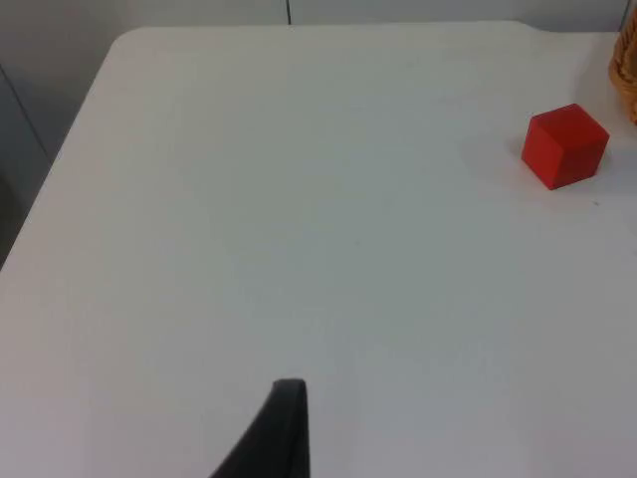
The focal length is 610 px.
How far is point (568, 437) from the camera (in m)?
0.397
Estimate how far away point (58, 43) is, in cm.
78.6
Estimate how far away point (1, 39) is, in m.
0.784
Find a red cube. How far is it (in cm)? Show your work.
Location: (564, 146)
Edges: (553, 110), (577, 181)
Apparent span = √((577 − 553)² + (181 − 110)²) = 75 px
Actual span ≈ 6.6 cm
Distance from the camera = focal length × actual span / apparent span = 610 × 6.6 / 75 = 53.7 cm
